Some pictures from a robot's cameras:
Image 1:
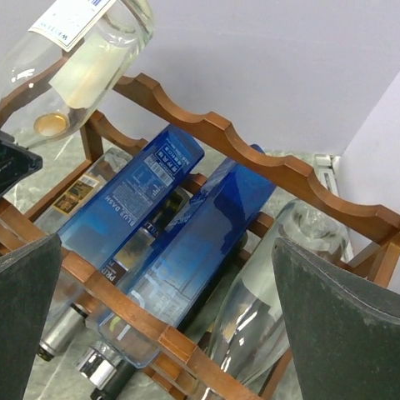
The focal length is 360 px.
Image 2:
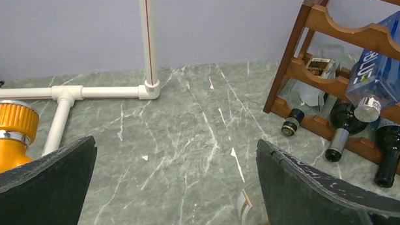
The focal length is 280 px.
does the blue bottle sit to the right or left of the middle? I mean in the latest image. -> Right
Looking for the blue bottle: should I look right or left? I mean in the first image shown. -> Left
